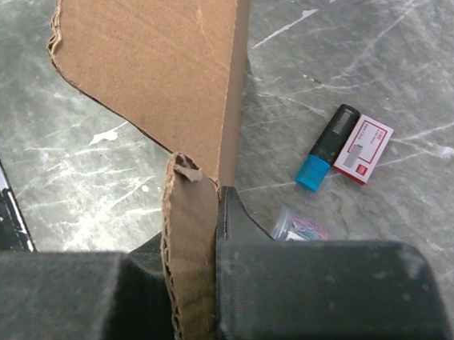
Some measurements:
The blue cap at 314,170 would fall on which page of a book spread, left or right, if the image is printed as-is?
right
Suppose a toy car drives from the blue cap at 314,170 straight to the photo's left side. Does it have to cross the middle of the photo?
yes
